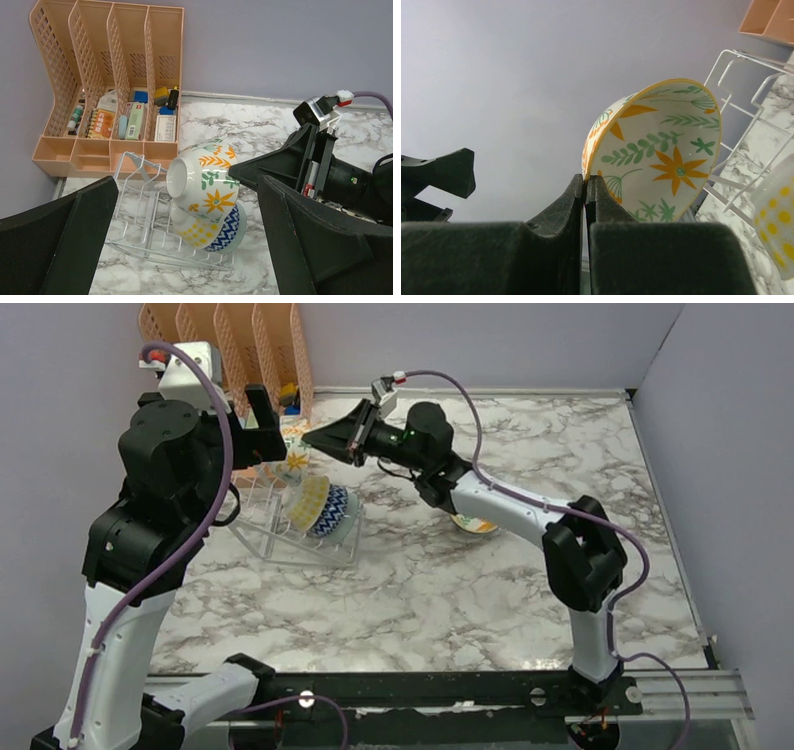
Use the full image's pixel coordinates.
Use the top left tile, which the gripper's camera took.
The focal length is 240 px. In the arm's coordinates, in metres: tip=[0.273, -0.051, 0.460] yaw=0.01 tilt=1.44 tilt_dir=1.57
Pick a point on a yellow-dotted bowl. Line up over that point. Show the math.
Yellow-dotted bowl: pixel (193, 232)
Going straight down, the gripper lands at: (179, 267)
Error right in the picture ≈ 0.022 m
Error up in the picture ≈ 0.037 m
Picture right, in the arm's axes = (cos(yaw), sin(yaw)) = (cos(0.01), sin(0.01)) = (1.000, 0.010)
Picture up, in the arm's axes = (-sin(yaw), cos(yaw)) = (-0.010, 1.000)
Move = error right · picture right + error up · picture up = 0.022 · (1.000, 0.010) + 0.037 · (-0.010, 1.000) = (0.022, 0.037) m
Goal = tip + move = (0.273, -0.051) + (0.022, 0.037) = (0.295, -0.014) m
Length of the move = √(0.022² + 0.037²) = 0.043 m
Already lined up (within 0.02 m)? 0.043 ≥ 0.02, so no
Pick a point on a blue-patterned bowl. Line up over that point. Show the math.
Blue-patterned bowl: pixel (226, 232)
Going straight down, the gripper lands at: (179, 267)
Error right in the picture ≈ 0.081 m
Error up in the picture ≈ 0.041 m
Picture right, in the arm's axes = (cos(yaw), sin(yaw)) = (cos(0.01), sin(0.01)) = (1.000, 0.010)
Picture up, in the arm's axes = (-sin(yaw), cos(yaw)) = (-0.010, 1.000)
Move = error right · picture right + error up · picture up = 0.081 · (1.000, 0.010) + 0.041 · (-0.010, 1.000) = (0.081, 0.042) m
Goal = tip + move = (0.273, -0.051) + (0.081, 0.042) = (0.354, -0.009) m
Length of the move = √(0.081² + 0.042²) = 0.091 m
Already lined up (within 0.02 m)? 0.091 ≥ 0.02, so no
